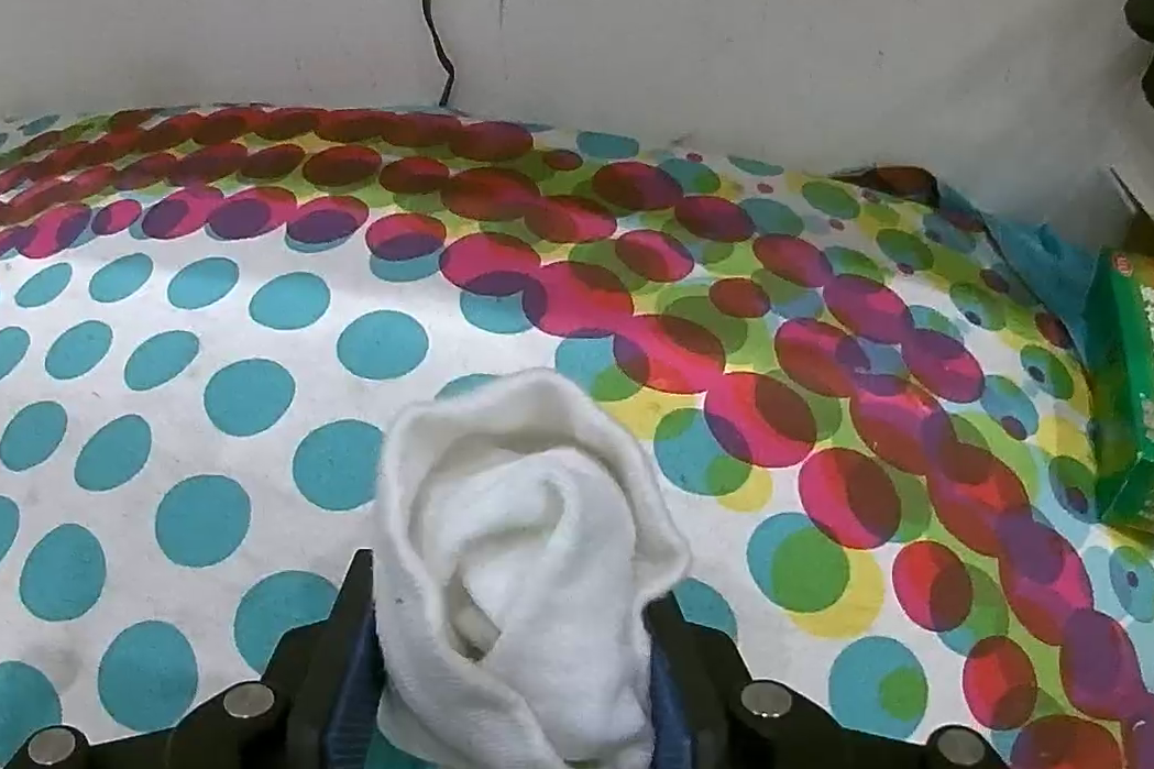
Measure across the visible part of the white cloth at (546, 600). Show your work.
Actual size ≈ 3.9 cm
Edge pixels: (374, 577), (644, 614)
Apparent size = sqrt((644 - 374)^2 + (614 - 577)^2) = 273 px
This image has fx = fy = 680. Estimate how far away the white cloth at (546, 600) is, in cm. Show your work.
Distance = focal length * actual size / apparent size = 680 * 3.9 / 273 = 9.7 cm
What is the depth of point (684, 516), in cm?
14.4
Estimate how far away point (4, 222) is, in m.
0.230
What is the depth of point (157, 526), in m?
0.141
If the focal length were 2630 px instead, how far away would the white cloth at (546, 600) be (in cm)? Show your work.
Distance = focal length * actual size / apparent size = 2630 * 3.9 / 273 = 37.6 cm
